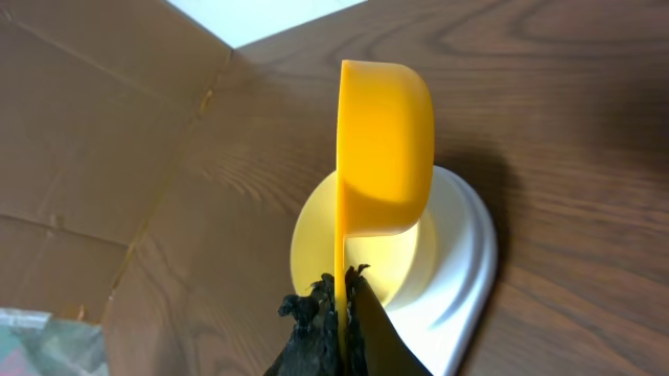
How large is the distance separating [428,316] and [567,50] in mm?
235

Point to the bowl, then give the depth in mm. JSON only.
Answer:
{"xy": [313, 240], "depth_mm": 288}

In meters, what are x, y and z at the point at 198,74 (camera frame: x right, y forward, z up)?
(-0.357, 0.906, 0.300)

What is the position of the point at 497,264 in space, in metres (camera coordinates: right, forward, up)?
(0.119, 0.242, -0.056)

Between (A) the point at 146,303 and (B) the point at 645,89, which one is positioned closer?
(B) the point at 645,89

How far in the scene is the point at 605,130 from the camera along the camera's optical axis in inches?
8.93

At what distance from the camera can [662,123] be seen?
207 millimetres

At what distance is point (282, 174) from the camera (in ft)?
1.636

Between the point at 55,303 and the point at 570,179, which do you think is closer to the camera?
the point at 570,179

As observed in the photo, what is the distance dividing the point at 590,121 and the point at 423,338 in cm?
19.2

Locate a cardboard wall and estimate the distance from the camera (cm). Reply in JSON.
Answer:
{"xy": [85, 157], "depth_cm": 79.1}

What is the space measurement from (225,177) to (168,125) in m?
0.358

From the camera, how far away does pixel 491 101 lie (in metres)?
0.299

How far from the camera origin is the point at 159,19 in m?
0.828

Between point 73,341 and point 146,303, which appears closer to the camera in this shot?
point 146,303

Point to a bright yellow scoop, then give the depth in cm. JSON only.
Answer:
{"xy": [387, 146], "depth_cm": 9.9}

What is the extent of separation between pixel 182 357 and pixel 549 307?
1.622ft

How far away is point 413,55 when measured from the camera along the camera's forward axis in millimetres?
397

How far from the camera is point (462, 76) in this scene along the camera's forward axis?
0.332m

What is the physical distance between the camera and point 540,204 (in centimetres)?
23.7
